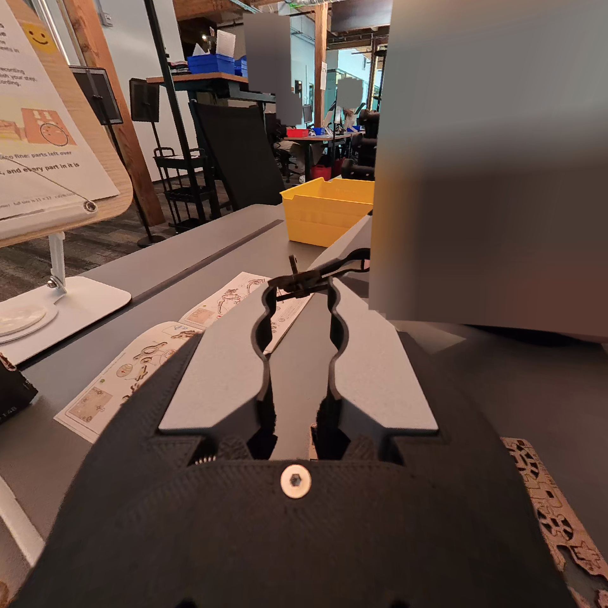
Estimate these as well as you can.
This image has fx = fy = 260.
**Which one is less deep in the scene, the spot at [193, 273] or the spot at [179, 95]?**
spot at [193, 273]

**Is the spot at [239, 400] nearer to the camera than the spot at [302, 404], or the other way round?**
spot at [239, 400]

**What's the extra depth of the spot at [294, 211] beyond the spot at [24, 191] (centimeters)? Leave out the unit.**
26.9

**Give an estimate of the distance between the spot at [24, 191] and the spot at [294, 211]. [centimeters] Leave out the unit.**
38.2

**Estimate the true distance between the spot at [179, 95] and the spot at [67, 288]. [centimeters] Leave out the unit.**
537.6

